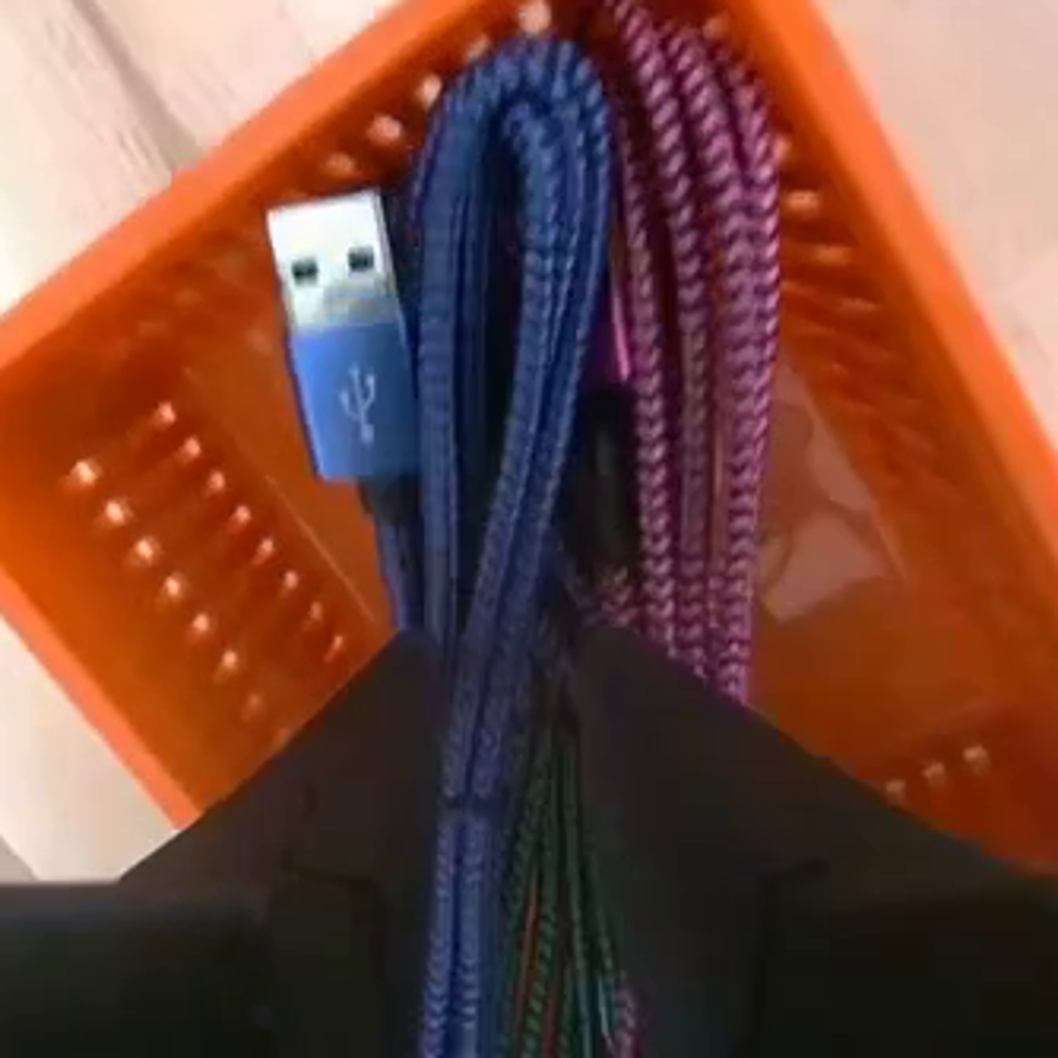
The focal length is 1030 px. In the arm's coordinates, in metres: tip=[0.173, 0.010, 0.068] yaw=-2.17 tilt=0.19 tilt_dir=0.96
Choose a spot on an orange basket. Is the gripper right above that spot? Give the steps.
Orange basket: at (45, 521)
Where the gripper would land: (514, 670)
Gap right in the image ≈ -0.065 m
Gap up in the image ≈ 0.004 m
Image right, in the arm's axes = (cos(yaw), sin(yaw)) = (cos(-2.17), sin(-2.17)) = (-0.564, -0.826)
Image up, in the arm's axes = (-sin(yaw), cos(yaw)) = (0.826, -0.564)
Move = gap right × image right + gap up × image up = -0.065 × (-0.564, -0.826) + 0.004 × (0.826, -0.564) = (0.040, 0.051) m
Target = tip + move = (0.173, 0.010) + (0.040, 0.051) = (0.213, 0.061) m
Distance to move = √(0.040² + 0.051²) = 0.065 m
Lined up (within 0.02 m)? 0.065 ≥ 0.02, so no
